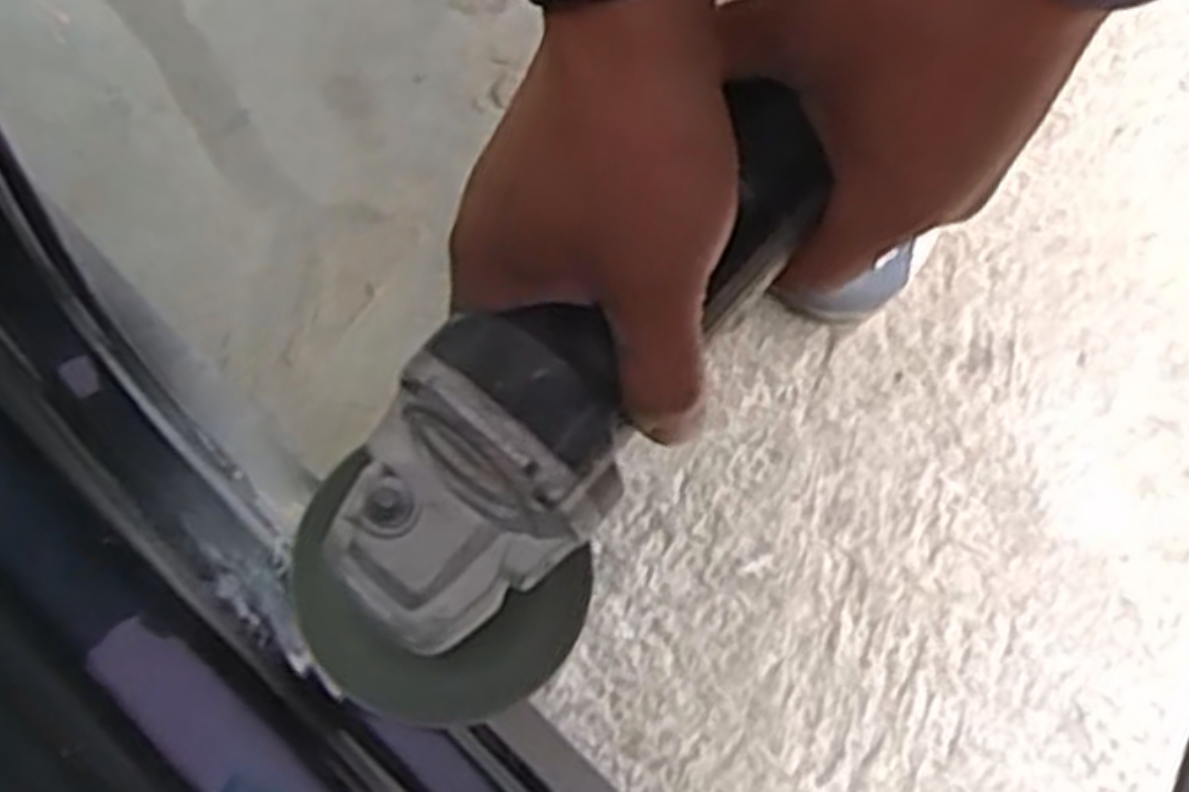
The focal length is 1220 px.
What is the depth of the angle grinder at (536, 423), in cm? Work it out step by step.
Endpoints: (754, 79), (386, 718)
Real span ≈ 22.5 cm
Apparent span = √((754 - 386)² + (718 - 79)²) = 737 px
Depth = focal length · real span / apparent span = 1220 · 22.5 / 737 = 37.2 cm
